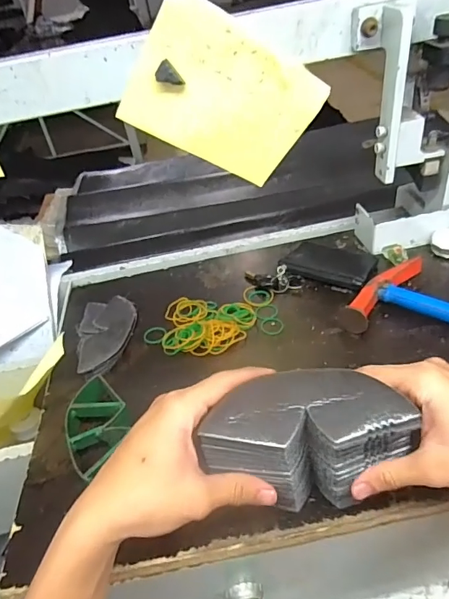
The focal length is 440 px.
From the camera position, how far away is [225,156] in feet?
1.87

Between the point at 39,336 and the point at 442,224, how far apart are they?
0.61m

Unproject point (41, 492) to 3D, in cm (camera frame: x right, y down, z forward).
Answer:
(-16.5, 17.3, 40.0)

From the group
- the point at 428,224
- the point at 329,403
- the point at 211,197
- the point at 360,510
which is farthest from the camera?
the point at 211,197

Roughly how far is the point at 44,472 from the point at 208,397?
0.689 ft

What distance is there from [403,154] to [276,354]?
0.951 ft

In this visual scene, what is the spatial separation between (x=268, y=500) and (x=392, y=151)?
0.42 m

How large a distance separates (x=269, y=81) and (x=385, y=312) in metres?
0.30

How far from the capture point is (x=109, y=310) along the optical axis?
0.59 m

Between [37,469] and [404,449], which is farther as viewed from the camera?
[37,469]

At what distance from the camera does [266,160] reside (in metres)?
0.58

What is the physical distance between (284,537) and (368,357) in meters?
0.20

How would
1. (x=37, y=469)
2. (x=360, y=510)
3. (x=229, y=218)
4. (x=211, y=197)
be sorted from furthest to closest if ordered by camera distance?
(x=211, y=197) → (x=229, y=218) → (x=37, y=469) → (x=360, y=510)

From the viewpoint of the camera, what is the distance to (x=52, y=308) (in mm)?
685

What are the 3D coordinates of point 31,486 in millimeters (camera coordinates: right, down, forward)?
(-175, 169, 402)

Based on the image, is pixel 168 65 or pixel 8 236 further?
pixel 8 236

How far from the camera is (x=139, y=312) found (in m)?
0.58

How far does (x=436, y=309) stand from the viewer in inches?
19.19

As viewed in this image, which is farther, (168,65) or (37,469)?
(168,65)

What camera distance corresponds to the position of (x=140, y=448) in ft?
0.94

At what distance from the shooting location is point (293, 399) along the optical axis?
0.999ft

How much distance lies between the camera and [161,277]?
64.5cm

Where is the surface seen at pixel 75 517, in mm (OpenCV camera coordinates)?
(-95, 139, 283)
